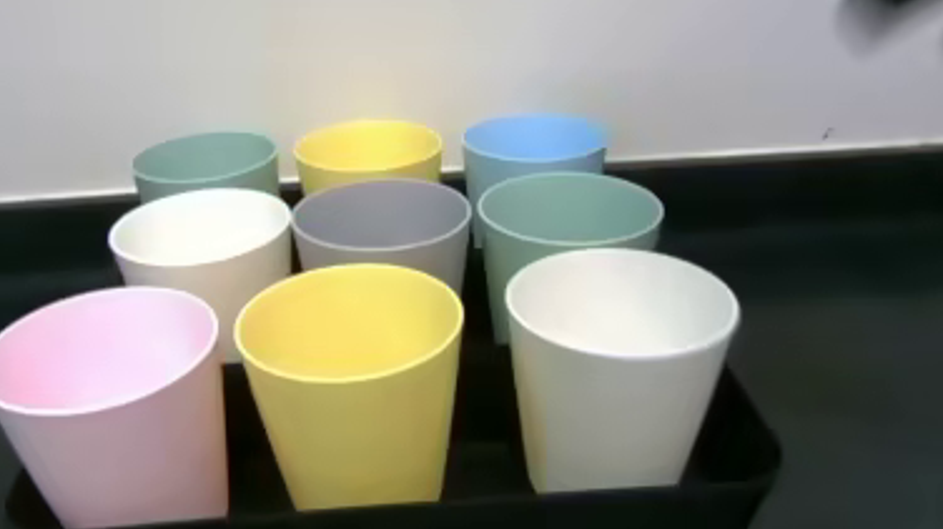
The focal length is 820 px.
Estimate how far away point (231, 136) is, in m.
0.437
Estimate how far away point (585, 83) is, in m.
0.464
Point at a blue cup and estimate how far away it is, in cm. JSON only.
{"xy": [568, 136], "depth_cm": 43.9}
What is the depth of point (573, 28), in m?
0.447
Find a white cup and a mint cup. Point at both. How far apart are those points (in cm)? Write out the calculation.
White cup: pixel (623, 312), depth ≈ 29.2 cm
Mint cup: pixel (553, 211), depth ≈ 36.5 cm
Gap across the image ≈ 5.1 cm
Depth gap = 36.5 - 29.2 = 7.3 cm
Total distance = √(gap across the image² + depth gap²) = √(5.1² + 7.3²) = 8.9 cm
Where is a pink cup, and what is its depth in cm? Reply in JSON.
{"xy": [101, 369], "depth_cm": 28.5}
